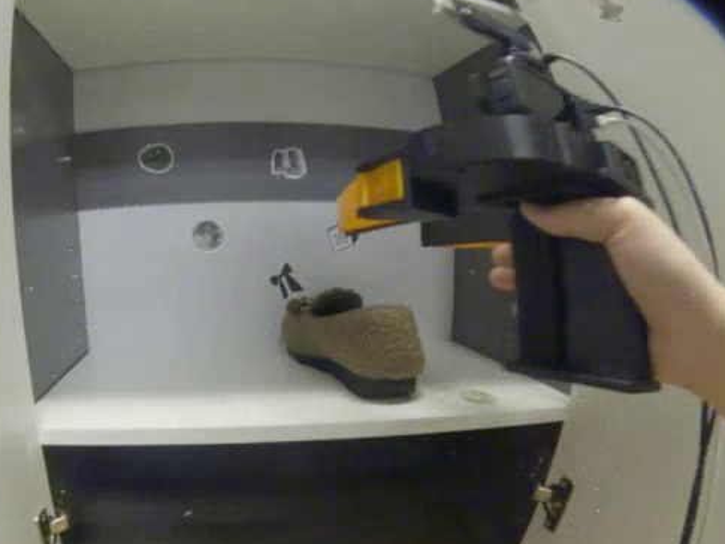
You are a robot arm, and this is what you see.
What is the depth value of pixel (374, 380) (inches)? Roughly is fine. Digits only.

15

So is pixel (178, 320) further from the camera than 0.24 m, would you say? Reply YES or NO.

YES

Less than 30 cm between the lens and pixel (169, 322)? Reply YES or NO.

NO

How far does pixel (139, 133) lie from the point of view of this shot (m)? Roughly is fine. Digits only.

0.49

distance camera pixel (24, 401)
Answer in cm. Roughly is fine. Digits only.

25

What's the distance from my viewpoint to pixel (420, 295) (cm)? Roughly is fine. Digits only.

62

